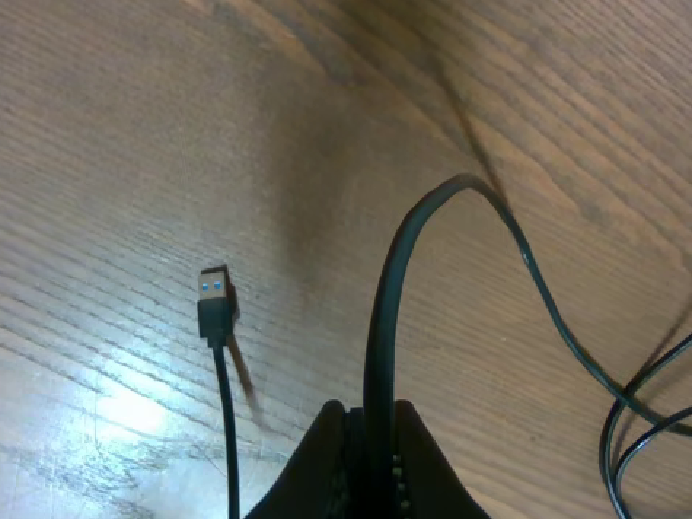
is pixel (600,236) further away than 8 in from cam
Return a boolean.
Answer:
true
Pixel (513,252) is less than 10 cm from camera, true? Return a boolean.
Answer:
false
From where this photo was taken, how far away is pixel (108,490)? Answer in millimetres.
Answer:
around 226 mm
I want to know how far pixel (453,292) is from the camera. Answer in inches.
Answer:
around 10.0 in
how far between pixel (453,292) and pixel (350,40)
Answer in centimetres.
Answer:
around 13.9 cm
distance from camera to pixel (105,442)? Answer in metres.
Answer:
around 0.224 m
